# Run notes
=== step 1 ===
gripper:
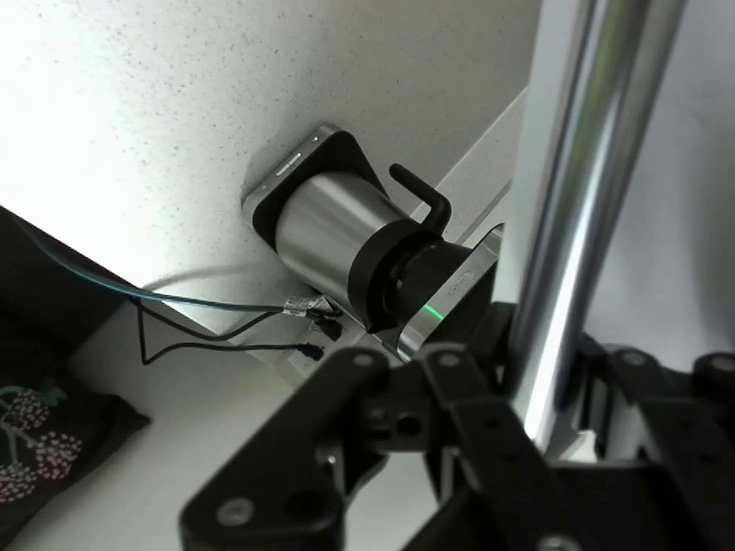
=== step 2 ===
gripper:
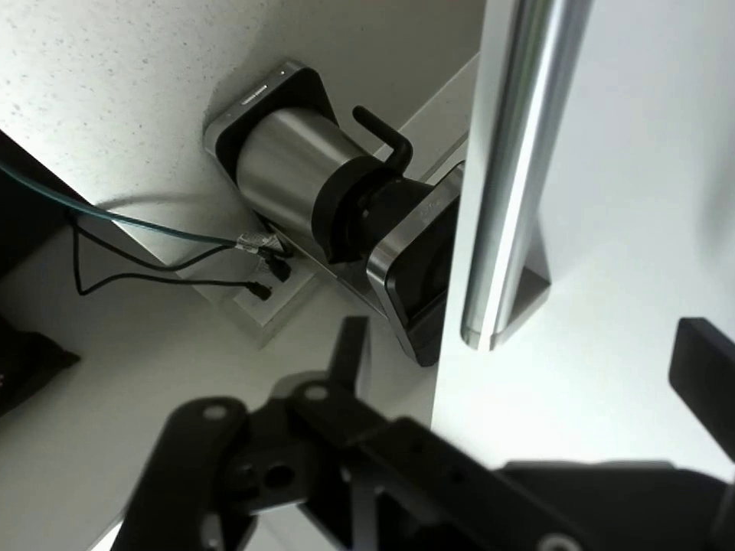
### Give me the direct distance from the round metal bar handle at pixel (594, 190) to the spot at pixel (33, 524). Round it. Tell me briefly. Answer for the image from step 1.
About 112 centimeters, straight-line.

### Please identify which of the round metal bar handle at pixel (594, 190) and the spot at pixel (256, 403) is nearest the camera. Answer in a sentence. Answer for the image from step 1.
The round metal bar handle at pixel (594, 190) is the nearer one.

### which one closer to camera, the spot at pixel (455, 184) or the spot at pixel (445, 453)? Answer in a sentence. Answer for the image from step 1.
The spot at pixel (445, 453) is closer.

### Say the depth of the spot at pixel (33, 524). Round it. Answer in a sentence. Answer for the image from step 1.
Its depth is about 96 centimeters.

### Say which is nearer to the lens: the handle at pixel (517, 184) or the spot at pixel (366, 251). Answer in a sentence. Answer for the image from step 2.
Pretty sure it's the handle at pixel (517, 184).

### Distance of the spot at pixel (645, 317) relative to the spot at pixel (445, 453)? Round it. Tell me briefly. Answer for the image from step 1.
Approximately 8 centimeters.

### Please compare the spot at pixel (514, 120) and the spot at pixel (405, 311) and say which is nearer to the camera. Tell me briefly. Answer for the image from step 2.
Closer: the spot at pixel (514, 120)

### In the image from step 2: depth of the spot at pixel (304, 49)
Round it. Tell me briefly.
Maybe 74 centimeters.

